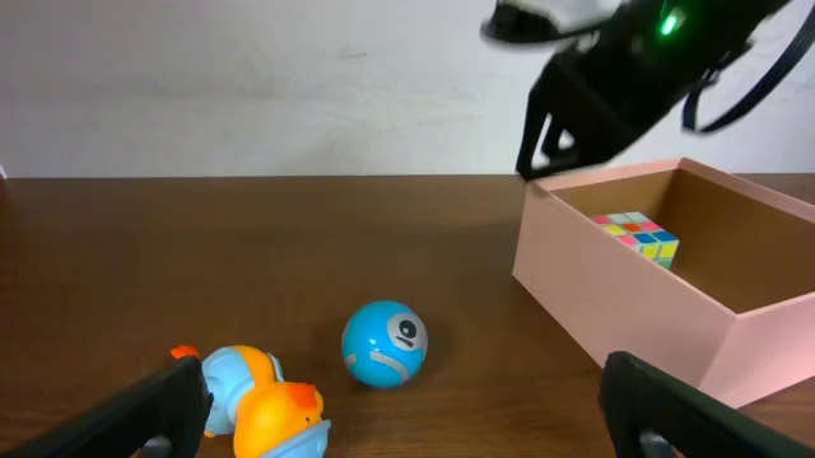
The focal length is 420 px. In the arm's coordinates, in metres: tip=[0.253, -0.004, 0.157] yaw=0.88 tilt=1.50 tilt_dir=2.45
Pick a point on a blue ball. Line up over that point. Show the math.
Blue ball: at (383, 335)
Where the gripper would land: below the image
Offset right in the image: about -0.013 m
Offset up in the image: about 0.127 m
Image right, in the arm's axes = (cos(yaw), sin(yaw)) = (cos(0.88), sin(0.88)) = (0.637, 0.771)
Image up, in the arm's axes = (-sin(yaw), cos(yaw)) = (-0.771, 0.637)
Move = offset right * image right + offset up * image up = -0.013 * (0.637, 0.771) + 0.127 * (-0.771, 0.637) = (-0.106, 0.071) m
Goal = tip + move = (0.253, -0.004) + (-0.106, 0.071) = (0.147, 0.067) m
Length of the move = sqrt((-0.106)^2 + 0.071^2) = 0.128 m
Lined up already (within 0.02 m)? 0.128 >= 0.02, so no
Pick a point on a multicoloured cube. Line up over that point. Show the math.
Multicoloured cube: at (629, 227)
Where the gripper would land: below the image
Offset right in the image: about 0.205 m
Offset up in the image: about 0.263 m
Image right, in the arm's axes = (cos(yaw), sin(yaw)) = (cos(0.88), sin(0.88)) = (0.637, 0.771)
Image up, in the arm's axes = (-sin(yaw), cos(yaw)) = (-0.771, 0.637)
Move = offset right * image right + offset up * image up = 0.205 * (0.637, 0.771) + 0.263 * (-0.771, 0.637) = (-0.072, 0.326) m
Goal = tip + move = (0.253, -0.004) + (-0.072, 0.326) = (0.181, 0.322) m
Length of the move = sqrt((-0.072)^2 + 0.326^2) = 0.334 m
Lined up already (within 0.02 m)? 0.334 >= 0.02, so no
